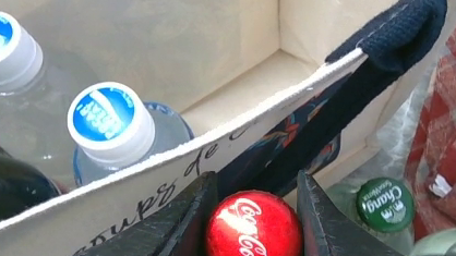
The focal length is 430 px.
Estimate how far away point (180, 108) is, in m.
0.39
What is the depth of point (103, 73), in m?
0.32
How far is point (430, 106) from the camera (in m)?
0.39
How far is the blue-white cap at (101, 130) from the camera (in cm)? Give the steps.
Physical size ≈ 2.8 cm
Edges: (79, 146), (142, 104)
Apparent size = √((142 - 79)² + (146 - 104)²) = 76 px
Depth = focal length × physical size / apparent size = 430 × 2.8 / 76 = 15.8 cm
